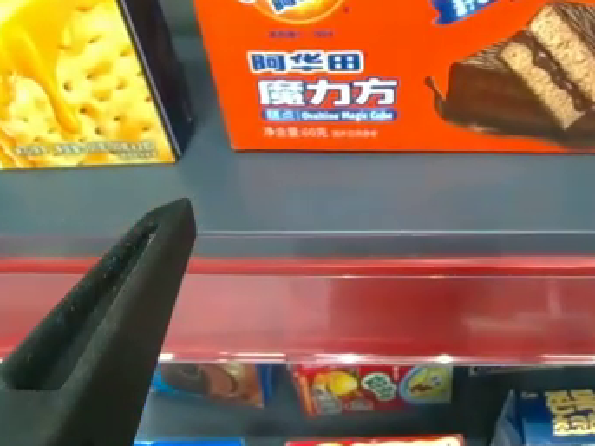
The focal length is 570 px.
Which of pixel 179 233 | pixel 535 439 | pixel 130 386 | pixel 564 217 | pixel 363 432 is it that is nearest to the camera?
pixel 130 386

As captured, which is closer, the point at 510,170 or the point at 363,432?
the point at 510,170

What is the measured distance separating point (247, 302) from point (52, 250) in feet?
0.213

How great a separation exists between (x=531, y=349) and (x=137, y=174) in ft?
0.493

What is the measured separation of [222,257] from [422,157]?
0.078 m

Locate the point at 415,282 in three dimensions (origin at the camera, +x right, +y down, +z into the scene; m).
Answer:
(0.037, 0.018, 0.173)

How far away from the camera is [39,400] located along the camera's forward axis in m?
0.080

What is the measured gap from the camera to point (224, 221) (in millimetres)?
192

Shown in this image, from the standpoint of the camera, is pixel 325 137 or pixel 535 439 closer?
pixel 325 137

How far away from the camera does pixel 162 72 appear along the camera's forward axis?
201 millimetres

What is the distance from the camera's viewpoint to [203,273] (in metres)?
0.185

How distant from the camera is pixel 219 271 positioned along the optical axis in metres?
0.184

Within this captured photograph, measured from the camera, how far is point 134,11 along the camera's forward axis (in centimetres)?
18.1

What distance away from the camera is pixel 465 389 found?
1.716 ft

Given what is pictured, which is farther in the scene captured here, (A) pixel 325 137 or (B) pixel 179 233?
(A) pixel 325 137

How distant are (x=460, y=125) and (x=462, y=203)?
1.13 inches

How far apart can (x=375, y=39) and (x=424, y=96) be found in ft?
0.084

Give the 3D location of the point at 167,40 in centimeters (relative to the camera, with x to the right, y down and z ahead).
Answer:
(-4.4, -6.3, 20.6)

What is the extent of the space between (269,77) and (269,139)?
1.00 inches

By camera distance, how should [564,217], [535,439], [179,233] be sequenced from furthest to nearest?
1. [535,439]
2. [564,217]
3. [179,233]

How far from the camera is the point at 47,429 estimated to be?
7.6cm

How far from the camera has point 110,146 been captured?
211mm

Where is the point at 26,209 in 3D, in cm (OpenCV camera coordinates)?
(-9.1, -0.4, 20.5)
